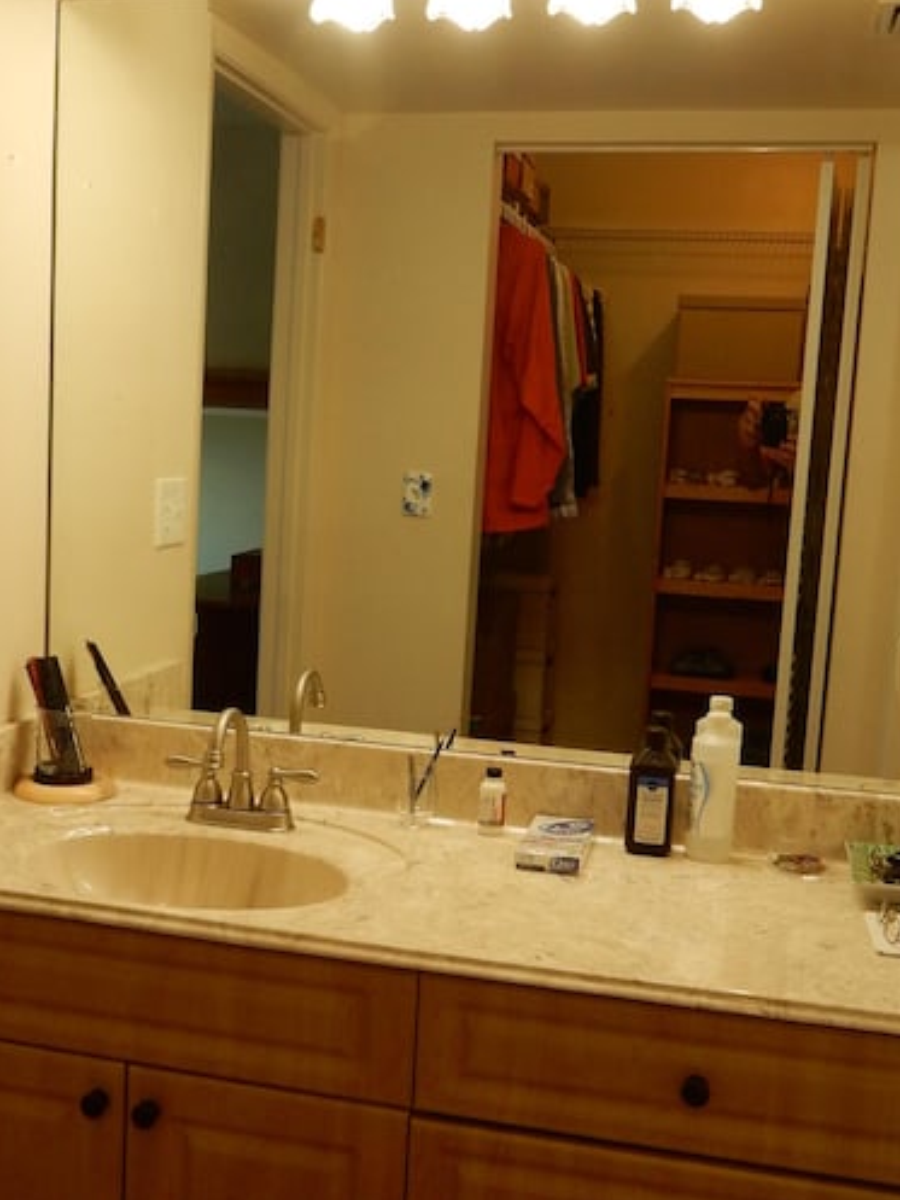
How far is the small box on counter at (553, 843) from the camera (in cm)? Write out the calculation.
Edge pixels: (515, 848), (590, 848)
Real span ≈ 10.3 cm
Span in pixels = 590 − 515 = 75 px
Focal length ≈ 1420 px
Distance = focal length × real span / span in pixels = 1420 × 10.3 / 75 = 195.0 cm
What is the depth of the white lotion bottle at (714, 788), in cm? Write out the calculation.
Edge pixels: (719, 694), (709, 861)
Real span ≈ 23.1 cm
Span in pixels = √((719 − 709)² + (861 − 694)²) = 167 px
Distance = focal length × real span / span in pixels = 1420 × 23.1 / 167 = 196.4 cm
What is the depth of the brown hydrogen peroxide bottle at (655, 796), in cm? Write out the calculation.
Edge pixels: (658, 717), (646, 856)
Real span ≈ 19.4 cm
Span in pixels = √((658 − 646)² + (856 − 717)²) = 140 px
Distance = focal length × real span / span in pixels = 1420 × 19.4 / 140 = 196.8 cm
